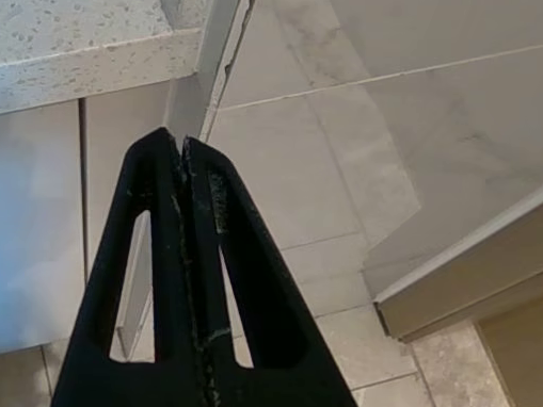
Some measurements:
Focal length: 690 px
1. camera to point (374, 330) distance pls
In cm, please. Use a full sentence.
The distance between the lens and point (374, 330) is 109.8 cm.
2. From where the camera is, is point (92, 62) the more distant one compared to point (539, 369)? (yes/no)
no
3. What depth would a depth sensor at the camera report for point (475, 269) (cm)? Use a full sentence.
From where the picture was taken, point (475, 269) is about 91.2 cm away.
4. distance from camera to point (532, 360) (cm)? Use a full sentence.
Looking through the camera, point (532, 360) is about 107.2 cm away.
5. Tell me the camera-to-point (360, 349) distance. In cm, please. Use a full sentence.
Point (360, 349) appears at a camera distance of 108.6 cm.
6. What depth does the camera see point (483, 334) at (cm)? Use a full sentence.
The camera is separated from point (483, 334) by 113.3 cm.
